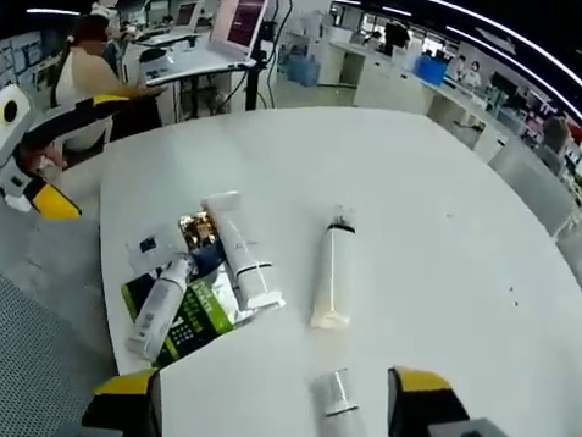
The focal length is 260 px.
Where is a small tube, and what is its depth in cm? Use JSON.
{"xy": [332, 306], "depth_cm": 24.5}
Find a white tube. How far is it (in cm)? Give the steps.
Location: (250, 267)
Opposite edges: (225, 256), (260, 244)
Span in the image = √((260 - 225)² + (256 - 244)²) = 37 px
Actual span ≈ 4.1 cm
Depth = focal length × actual span / span in the image = 260 × 4.1 / 37 = 28.8 cm
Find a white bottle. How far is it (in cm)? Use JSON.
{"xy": [159, 310], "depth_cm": 22.4}
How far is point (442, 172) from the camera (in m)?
0.530
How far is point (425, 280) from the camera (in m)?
0.323
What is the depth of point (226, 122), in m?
0.525
